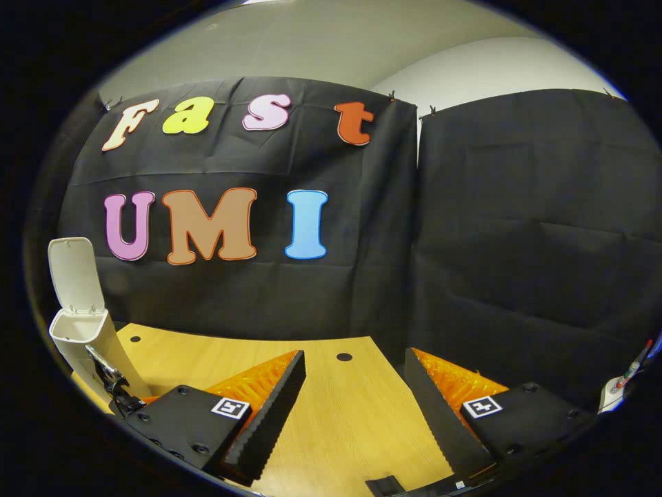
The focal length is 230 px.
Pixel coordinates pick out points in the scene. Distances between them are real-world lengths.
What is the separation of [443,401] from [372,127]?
1122 mm

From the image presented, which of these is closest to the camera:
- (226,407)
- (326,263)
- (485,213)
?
(226,407)

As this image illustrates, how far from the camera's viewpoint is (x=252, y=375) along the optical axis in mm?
100

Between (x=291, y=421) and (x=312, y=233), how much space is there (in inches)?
26.24

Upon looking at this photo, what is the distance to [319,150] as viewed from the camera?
82.1 centimetres

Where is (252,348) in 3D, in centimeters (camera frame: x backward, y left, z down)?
(-65.7, 27.1, 36.9)

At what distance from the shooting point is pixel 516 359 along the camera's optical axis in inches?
16.84

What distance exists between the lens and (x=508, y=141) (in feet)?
1.711

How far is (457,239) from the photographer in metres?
0.718

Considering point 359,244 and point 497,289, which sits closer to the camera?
point 497,289

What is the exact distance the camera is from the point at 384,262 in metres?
0.890

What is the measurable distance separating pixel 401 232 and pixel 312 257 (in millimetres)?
386

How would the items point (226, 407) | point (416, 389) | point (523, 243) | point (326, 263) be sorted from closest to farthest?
1. point (226, 407)
2. point (416, 389)
3. point (523, 243)
4. point (326, 263)

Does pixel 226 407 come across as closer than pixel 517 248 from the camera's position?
Yes

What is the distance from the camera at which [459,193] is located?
726 mm

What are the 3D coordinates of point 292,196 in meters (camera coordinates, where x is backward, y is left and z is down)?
(-0.785, 0.140, -0.213)

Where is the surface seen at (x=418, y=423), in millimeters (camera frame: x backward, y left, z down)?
(-327, -186, 437)

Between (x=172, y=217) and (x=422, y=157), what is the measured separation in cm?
105.6

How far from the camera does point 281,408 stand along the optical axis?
0.084 metres

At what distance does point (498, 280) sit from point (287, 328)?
0.757 m

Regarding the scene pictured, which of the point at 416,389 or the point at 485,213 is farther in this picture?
the point at 485,213

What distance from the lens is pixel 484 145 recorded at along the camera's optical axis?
0.618 m

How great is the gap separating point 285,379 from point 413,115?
1309mm
